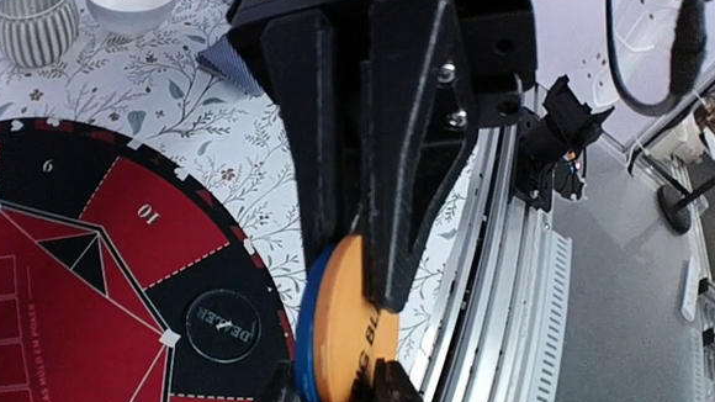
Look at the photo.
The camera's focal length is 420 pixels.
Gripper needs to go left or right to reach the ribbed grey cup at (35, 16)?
left
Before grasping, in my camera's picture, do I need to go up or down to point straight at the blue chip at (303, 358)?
up
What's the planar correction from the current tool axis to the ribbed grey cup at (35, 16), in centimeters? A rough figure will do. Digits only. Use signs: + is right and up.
[-31, 8]
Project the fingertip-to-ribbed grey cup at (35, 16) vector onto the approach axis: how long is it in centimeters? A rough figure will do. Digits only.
30
